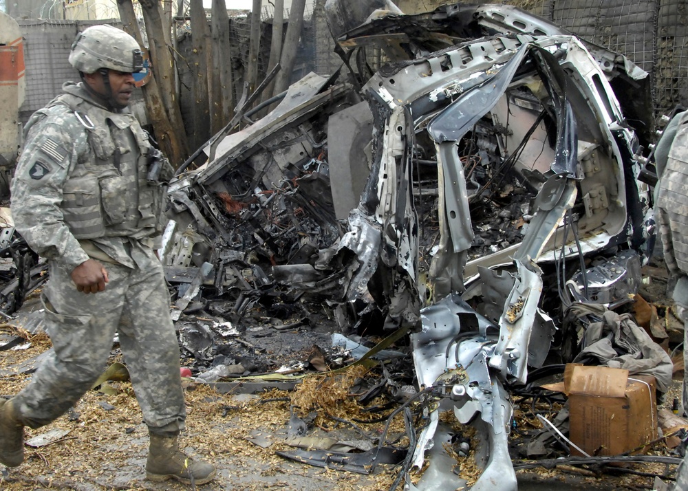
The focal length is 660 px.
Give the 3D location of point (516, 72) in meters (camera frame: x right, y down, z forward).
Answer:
(1.16, -1.16, 4.41)

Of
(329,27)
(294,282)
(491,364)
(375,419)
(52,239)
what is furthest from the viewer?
(329,27)

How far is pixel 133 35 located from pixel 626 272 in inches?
328

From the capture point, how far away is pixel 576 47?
15.6 feet

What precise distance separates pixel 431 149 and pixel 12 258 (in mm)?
4597

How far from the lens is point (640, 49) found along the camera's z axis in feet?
25.0

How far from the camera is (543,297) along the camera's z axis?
4621mm

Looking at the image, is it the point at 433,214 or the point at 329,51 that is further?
the point at 329,51

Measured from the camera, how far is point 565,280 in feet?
15.3

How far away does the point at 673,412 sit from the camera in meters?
3.96

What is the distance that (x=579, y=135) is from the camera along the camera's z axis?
481cm

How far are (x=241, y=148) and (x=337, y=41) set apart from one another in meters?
1.77

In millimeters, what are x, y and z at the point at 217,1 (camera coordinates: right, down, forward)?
(-2124, -4092, 10977)

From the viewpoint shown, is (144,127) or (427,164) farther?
(144,127)

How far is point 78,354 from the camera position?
2.91 metres

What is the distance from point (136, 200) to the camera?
3102 mm

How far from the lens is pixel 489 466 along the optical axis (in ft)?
9.49

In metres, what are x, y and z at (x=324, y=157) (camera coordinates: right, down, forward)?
(-0.22, -0.99, 7.33)

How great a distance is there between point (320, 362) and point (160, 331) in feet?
5.81

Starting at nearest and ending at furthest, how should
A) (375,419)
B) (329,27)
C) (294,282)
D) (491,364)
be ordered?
1. (491,364)
2. (375,419)
3. (294,282)
4. (329,27)

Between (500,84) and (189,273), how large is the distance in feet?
11.9

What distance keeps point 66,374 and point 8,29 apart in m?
7.43

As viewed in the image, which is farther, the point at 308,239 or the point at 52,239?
the point at 308,239
